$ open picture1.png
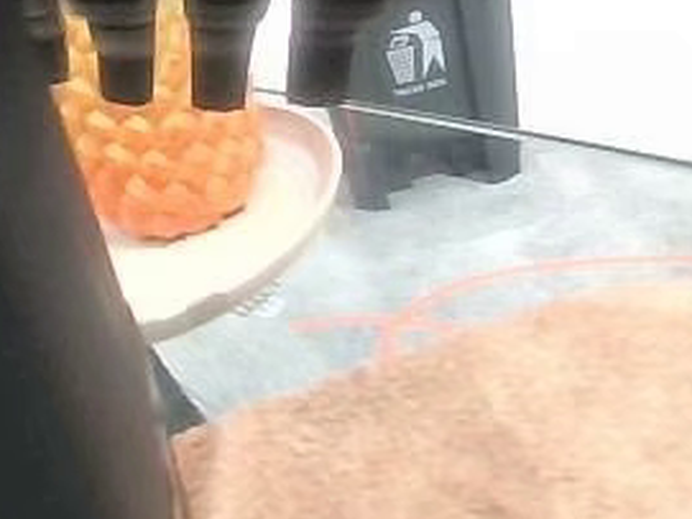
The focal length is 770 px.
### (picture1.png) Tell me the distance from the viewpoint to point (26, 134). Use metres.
0.056

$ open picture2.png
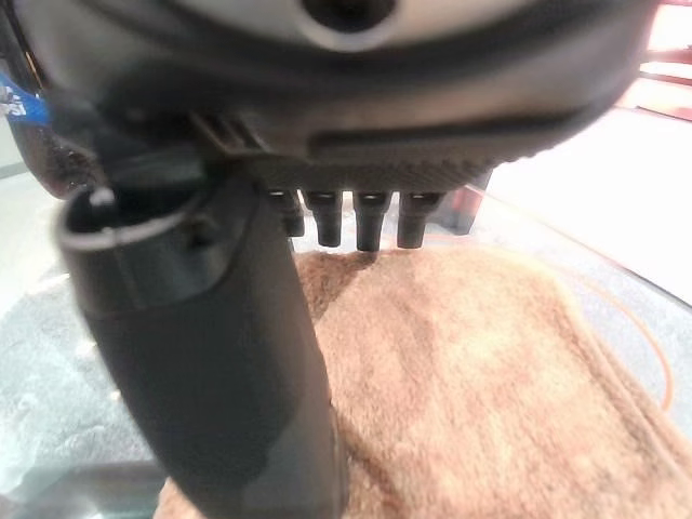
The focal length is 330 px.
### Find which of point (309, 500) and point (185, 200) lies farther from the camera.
point (309, 500)

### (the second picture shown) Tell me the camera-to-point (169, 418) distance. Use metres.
0.056

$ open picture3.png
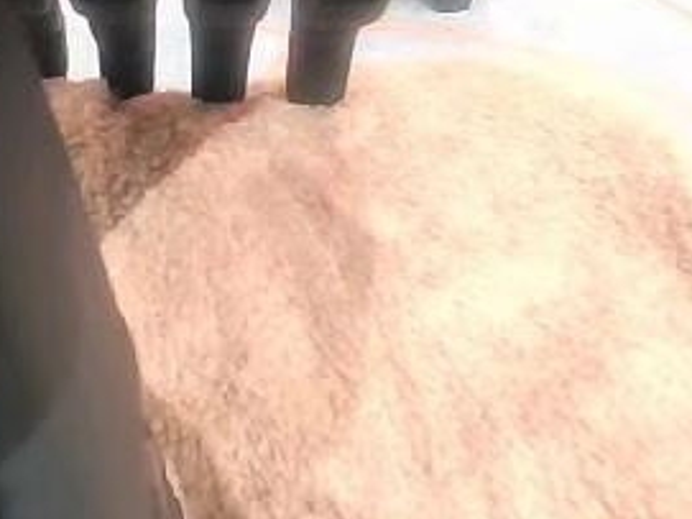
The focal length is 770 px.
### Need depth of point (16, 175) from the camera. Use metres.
0.056

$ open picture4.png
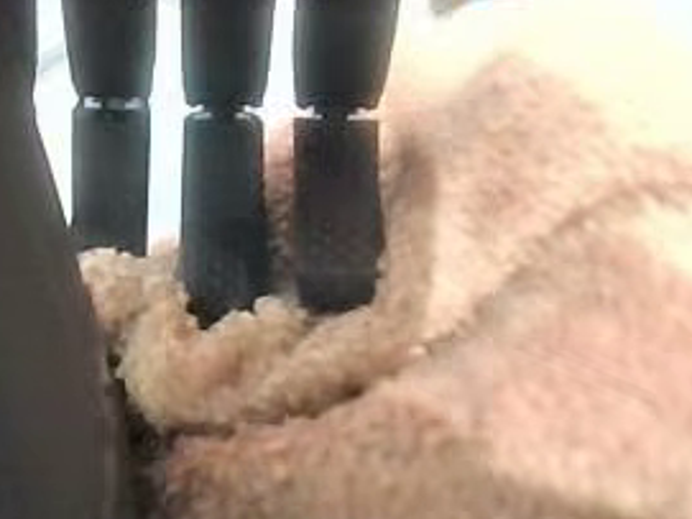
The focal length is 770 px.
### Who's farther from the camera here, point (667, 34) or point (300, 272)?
point (667, 34)

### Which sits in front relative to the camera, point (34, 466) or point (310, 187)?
point (34, 466)

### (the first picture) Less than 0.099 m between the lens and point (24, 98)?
yes

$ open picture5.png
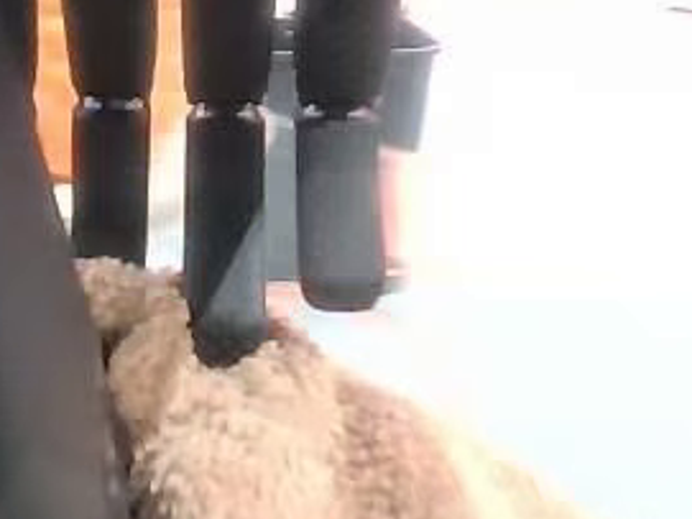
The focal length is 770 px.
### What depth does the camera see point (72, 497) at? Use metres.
0.070

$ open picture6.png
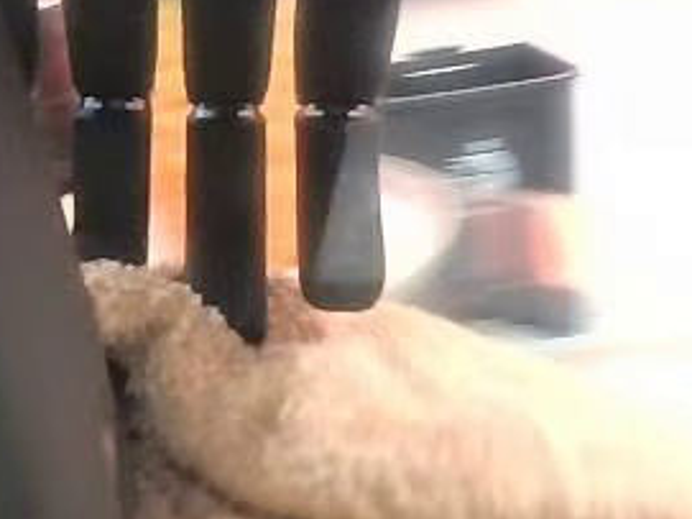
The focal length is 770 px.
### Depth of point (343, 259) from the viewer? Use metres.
0.119

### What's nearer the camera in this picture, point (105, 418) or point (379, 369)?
point (105, 418)

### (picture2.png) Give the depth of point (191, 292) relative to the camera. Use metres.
0.048

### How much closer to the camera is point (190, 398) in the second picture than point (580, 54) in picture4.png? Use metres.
0.065

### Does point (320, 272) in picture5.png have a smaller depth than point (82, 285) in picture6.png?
no

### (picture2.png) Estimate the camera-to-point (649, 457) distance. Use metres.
0.117

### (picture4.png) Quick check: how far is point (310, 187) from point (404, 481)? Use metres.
0.038

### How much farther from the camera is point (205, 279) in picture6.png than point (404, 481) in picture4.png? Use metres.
0.024

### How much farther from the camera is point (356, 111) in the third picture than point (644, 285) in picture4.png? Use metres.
0.074

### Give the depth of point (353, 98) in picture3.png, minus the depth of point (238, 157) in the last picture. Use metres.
0.056

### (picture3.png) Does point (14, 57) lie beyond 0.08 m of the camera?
no

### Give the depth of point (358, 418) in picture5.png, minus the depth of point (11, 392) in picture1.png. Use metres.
0.039

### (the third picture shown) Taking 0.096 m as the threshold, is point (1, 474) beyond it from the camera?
no

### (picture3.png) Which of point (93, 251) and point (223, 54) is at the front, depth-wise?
point (93, 251)

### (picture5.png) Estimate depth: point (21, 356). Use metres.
0.059

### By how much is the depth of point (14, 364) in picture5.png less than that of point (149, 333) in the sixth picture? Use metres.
0.037

